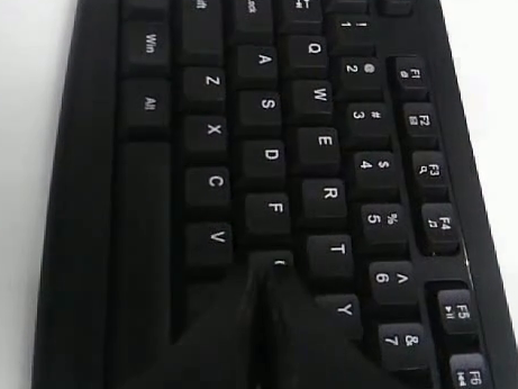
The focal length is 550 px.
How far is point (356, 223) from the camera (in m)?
0.18
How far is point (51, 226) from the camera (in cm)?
17.5
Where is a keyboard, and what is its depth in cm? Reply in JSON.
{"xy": [262, 116], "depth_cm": 19.0}
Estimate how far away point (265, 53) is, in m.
0.20
